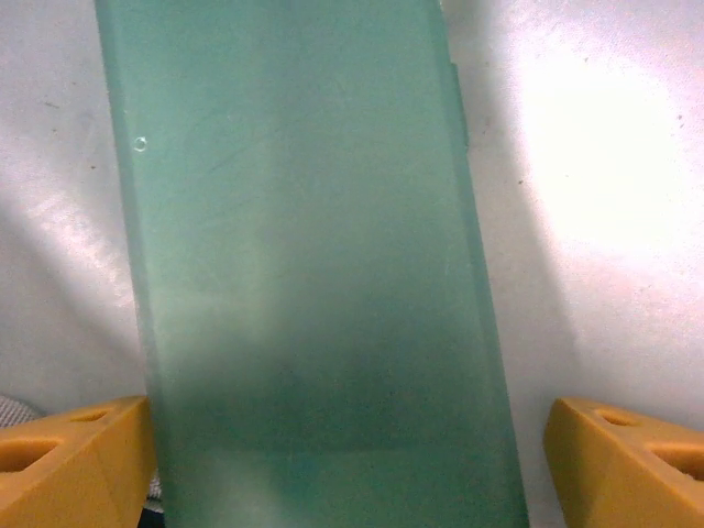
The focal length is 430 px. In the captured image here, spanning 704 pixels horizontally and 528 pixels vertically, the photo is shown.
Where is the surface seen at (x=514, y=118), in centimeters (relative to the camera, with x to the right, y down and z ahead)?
(3.7, -3.3, 9.8)

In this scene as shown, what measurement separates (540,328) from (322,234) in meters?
0.054

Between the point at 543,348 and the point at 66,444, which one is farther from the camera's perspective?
the point at 543,348

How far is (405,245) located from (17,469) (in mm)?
78

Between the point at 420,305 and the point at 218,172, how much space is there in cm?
4.7

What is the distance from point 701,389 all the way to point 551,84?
0.073m

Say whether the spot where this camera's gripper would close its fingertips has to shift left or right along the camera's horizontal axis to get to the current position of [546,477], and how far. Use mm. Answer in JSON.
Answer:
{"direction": "right", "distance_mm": 45}

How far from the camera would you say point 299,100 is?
3.27 inches

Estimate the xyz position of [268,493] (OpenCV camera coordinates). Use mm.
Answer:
(-15, 44, 81)

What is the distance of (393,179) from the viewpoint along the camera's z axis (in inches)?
3.27

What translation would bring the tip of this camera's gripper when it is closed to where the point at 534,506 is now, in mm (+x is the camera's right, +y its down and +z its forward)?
(42, 23, 6)

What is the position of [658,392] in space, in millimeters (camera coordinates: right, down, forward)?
(66, 28, 92)

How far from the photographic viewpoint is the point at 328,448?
8.1 cm

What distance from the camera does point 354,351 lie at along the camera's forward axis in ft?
0.267

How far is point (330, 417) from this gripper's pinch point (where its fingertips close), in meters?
0.014

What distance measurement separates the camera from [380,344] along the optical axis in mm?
82

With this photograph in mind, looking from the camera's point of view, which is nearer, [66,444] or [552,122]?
[66,444]

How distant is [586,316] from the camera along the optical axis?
0.312 ft

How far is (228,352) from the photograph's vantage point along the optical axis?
0.272ft

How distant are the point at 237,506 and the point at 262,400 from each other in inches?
0.81

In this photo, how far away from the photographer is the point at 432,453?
0.265 ft

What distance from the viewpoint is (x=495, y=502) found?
8.2cm
